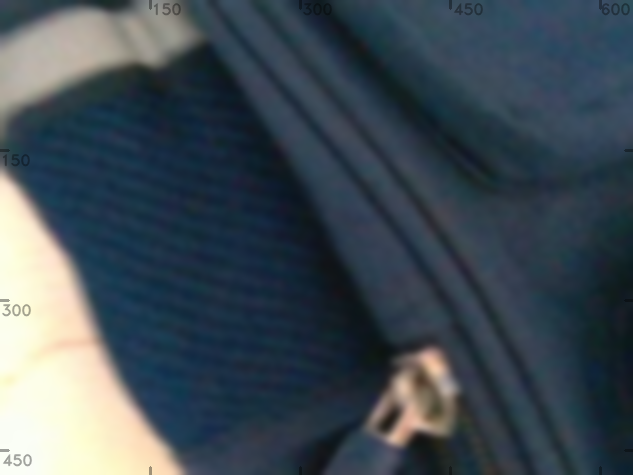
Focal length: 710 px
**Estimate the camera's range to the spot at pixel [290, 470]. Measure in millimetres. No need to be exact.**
123 mm

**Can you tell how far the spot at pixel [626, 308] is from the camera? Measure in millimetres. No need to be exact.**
117 mm

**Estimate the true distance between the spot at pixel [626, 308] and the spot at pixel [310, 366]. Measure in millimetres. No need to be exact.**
54 mm

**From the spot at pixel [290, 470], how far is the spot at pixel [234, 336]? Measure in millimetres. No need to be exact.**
26 mm

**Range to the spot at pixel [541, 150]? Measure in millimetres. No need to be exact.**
110 mm

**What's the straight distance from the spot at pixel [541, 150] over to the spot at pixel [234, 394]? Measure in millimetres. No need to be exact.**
64 mm

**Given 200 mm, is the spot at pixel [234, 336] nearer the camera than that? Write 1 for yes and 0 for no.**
1

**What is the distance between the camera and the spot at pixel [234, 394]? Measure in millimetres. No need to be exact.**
121 mm

